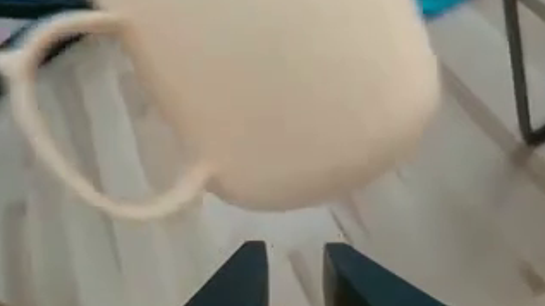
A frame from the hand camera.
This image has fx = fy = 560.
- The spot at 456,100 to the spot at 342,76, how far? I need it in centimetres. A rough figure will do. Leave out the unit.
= 30
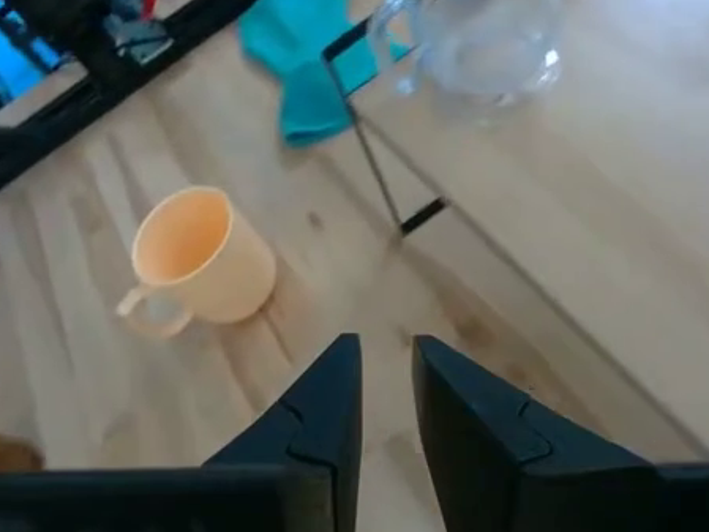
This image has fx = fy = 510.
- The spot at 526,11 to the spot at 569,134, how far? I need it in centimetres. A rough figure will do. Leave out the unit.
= 10
